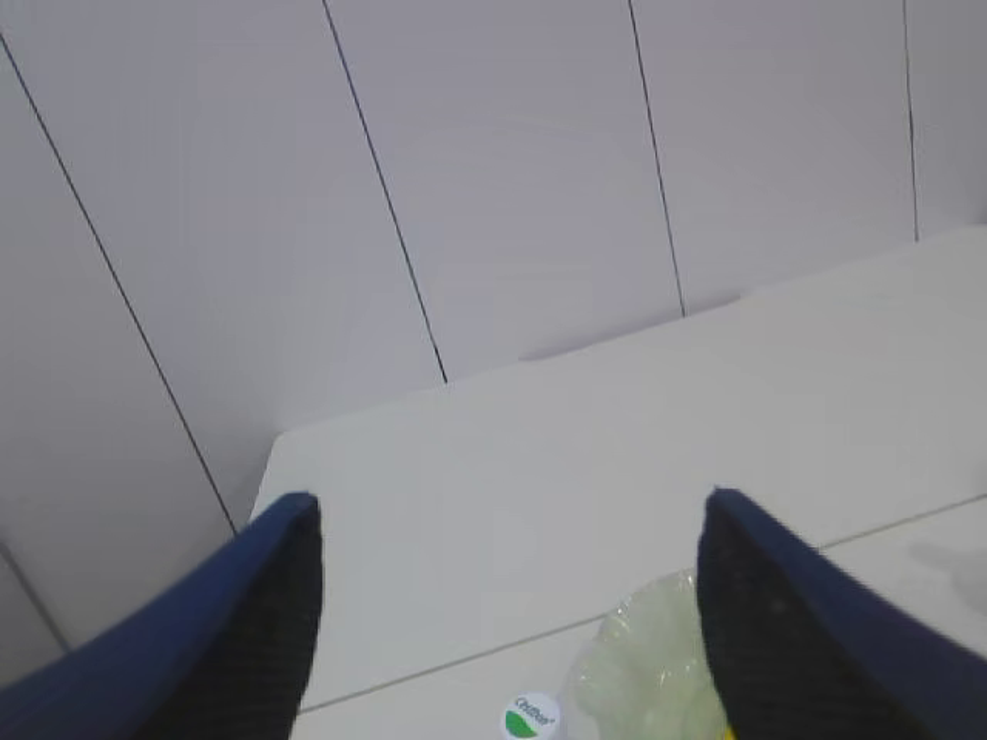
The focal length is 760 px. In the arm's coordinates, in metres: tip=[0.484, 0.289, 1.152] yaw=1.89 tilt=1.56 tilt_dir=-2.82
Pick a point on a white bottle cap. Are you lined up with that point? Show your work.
White bottle cap: at (531, 716)
Spot straight below the gripper: below the picture
Offset right in the picture ≈ -0.031 m
Offset up in the picture ≈ 0.171 m
Picture right, in the arm's axes = (cos(yaw), sin(yaw)) = (cos(1.89), sin(1.89)) = (-0.314, 0.949)
Picture up, in the arm's axes = (-sin(yaw), cos(yaw)) = (-0.949, -0.314)
Move = offset right × picture right + offset up × picture up = -0.031 × (-0.314, 0.949) + 0.171 × (-0.949, -0.314) = (-0.153, -0.083) m
New position = tip + move = (0.484, 0.289) + (-0.153, -0.083) = (0.331, 0.206) m
Distance to move = √((-0.153)² + (-0.083)²) = 0.174 m
Lined up (within 0.02 m)? 0.174 ≥ 0.02, so no
